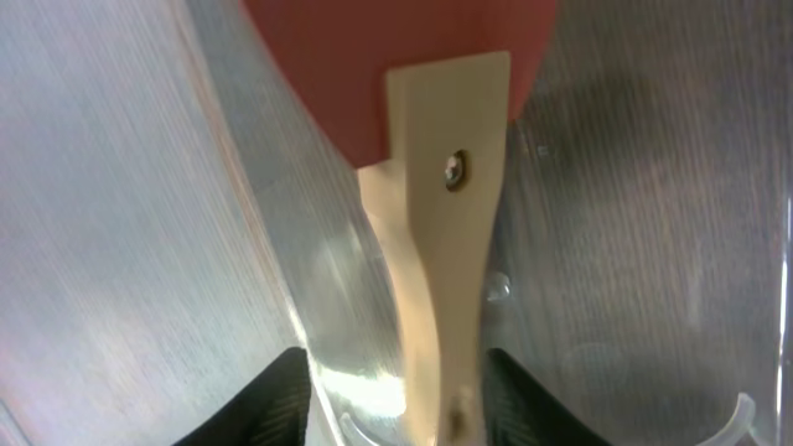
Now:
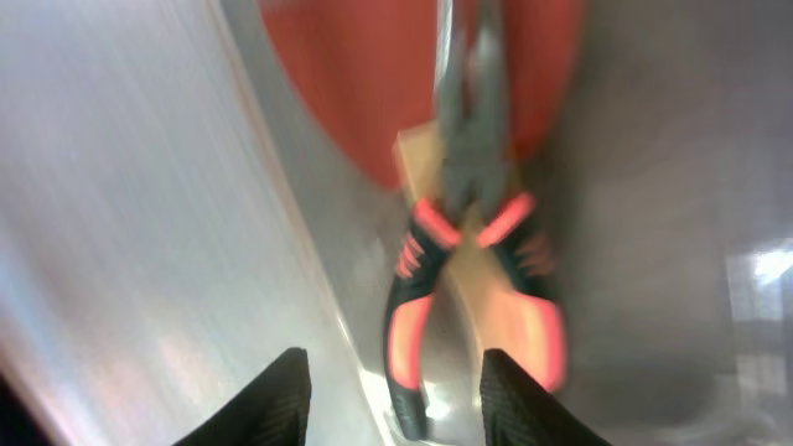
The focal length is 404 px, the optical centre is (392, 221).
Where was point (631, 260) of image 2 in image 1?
[613, 248]
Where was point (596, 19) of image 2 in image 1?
out of view
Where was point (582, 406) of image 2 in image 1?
hidden
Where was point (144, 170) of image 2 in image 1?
[69, 122]
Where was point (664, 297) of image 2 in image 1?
[647, 291]
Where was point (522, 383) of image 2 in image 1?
on the gripper
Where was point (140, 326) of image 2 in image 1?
[66, 302]
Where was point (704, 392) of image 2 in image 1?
[682, 397]
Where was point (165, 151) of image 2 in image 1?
[93, 101]
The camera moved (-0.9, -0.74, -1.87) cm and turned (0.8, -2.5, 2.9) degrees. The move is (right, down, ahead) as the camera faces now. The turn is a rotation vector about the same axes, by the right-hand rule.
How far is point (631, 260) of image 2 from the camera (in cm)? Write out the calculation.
In image 1: (613, 248)
Lens distortion: small
Corrected for the turn = (613, 248) rotated by (-0.8, 2.5, -2.9) degrees = (638, 242)
Shift in y = 242 - 260 = -18 px
Pixels from centre = 242 - 221 = 21 px
Depth = (focal length · move down - pixels from centre · move ahead) / shift = (404 · (-0.74) - 21 · (-1.87)) / (-18) = (-298.96 - (-39.27)) / (-18) = -259.69 / (-18) = 14.4 cm
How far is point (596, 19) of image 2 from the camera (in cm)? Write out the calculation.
In image 1: out of view, so can't triangulate
Estimated depth ≈ 12.2 cm
